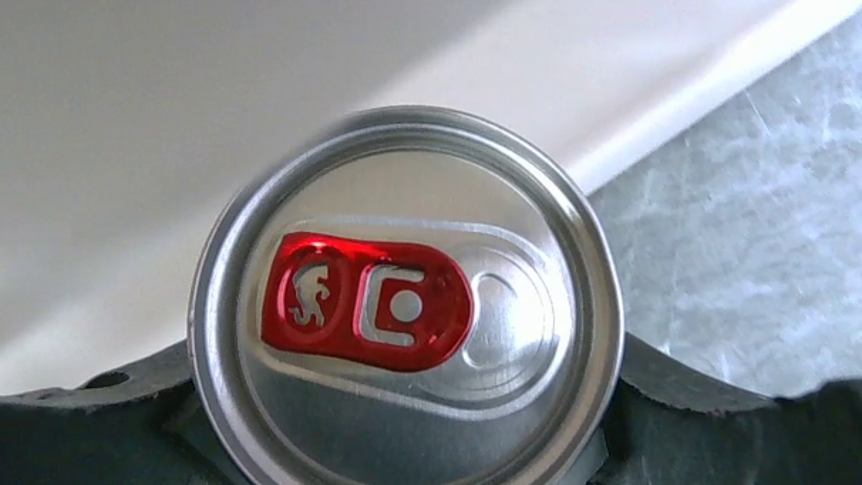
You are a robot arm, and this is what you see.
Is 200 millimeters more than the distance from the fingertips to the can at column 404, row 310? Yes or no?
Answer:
yes
